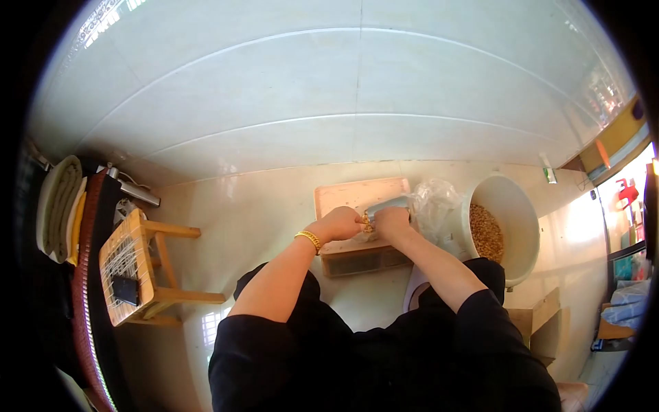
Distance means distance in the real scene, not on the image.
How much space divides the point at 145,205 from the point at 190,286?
565mm

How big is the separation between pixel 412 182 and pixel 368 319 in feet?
1.967

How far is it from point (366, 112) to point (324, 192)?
29.4cm

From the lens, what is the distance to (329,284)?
73.5 centimetres

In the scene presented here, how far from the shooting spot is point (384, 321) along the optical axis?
618mm

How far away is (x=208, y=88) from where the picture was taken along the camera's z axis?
414mm

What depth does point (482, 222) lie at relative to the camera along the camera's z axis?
65.6 cm

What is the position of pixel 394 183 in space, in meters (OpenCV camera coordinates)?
(0.204, -0.100, 0.725)

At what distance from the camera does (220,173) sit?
86.9cm

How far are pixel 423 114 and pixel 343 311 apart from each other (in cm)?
71.4

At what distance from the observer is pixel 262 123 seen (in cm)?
61.5

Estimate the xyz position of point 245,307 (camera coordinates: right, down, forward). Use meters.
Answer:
(-0.110, 0.116, 0.222)

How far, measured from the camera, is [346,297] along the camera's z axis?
2.330 feet

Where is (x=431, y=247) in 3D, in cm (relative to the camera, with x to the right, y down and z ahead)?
(18.3, 6.9, 37.7)

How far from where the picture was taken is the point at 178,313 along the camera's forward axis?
652 millimetres

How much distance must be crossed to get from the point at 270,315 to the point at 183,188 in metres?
0.999

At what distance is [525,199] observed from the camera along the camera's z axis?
504 mm

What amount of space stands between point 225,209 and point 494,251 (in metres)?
1.112
